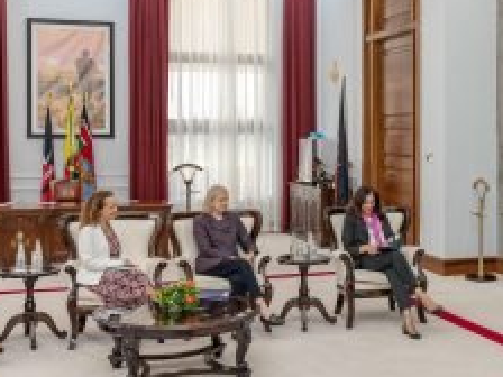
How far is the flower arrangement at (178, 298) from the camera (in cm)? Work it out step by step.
Endpoints: (150, 301), (199, 301)
Real span: about 30.3 cm
Span in pixels = 199 - 150 = 49 px
Focal length: about 830 px
Distance = focal length * real span / span in pixels = 830 * 30.3 / 49 = 513.2 cm
